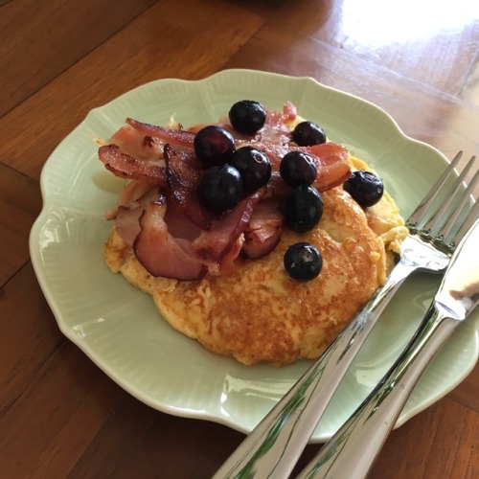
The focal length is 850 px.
Question: How far away from the viewer does the bacon strip at (186, 187) sit, in cm? Reply in plain English.
Answer: The bacon strip at (186, 187) sits about 36.0 centimetres away.

Question: How far away from the viewer does the blueberry at (219, 189) sit, in cm? Reply in plain English.
Answer: The blueberry at (219, 189) sits about 34.5 centimetres away.

Question: How far away from the viewer does the crispy bacon at (177, 203) sit, in cm? Reply in plain English.
Answer: The crispy bacon at (177, 203) sits about 35.6 centimetres away.

Question: How far away from the viewer does the golden brown pancake at (277, 297) sit, in cm? Reply in plain English.
Answer: The golden brown pancake at (277, 297) sits about 35.3 centimetres away.

Question: How far away from the viewer does the spot at (186, 240) sit, in cm? Reply in plain English.
Answer: The spot at (186, 240) sits about 35.6 centimetres away.

Question: How far away from the viewer does the breakfast food at (248, 230) sit, in cm? Reply in plain English.
Answer: The breakfast food at (248, 230) sits about 35.6 centimetres away.

